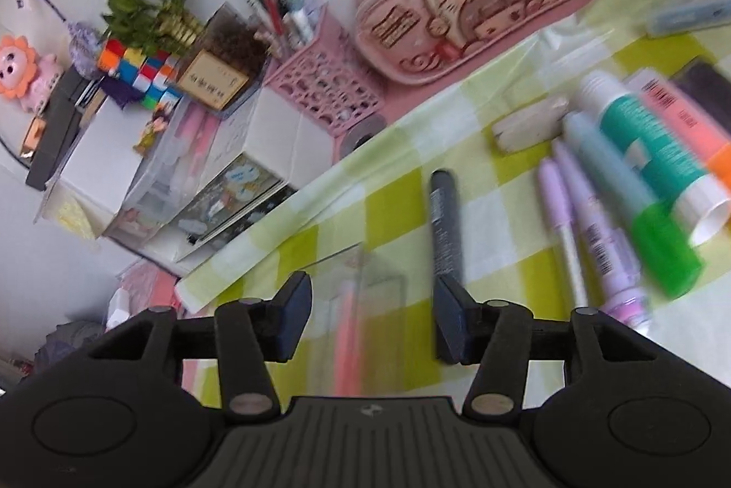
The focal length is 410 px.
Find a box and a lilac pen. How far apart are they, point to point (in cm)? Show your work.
Box: pixel (268, 148), depth ≈ 34.3 cm
Lilac pen: pixel (626, 303), depth ≈ 14.6 cm
Difference in the image plane ≈ 21.3 cm
Depth difference = 34.3 − 14.6 = 19.7 cm
Total distance = √(difference in the image plane² + depth difference²) = √(21.3² + 19.7²) = 29.0 cm
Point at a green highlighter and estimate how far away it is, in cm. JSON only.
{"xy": [663, 248], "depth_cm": 14.2}
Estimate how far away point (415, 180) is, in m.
0.31
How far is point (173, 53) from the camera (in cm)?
39.3
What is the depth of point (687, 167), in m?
0.14
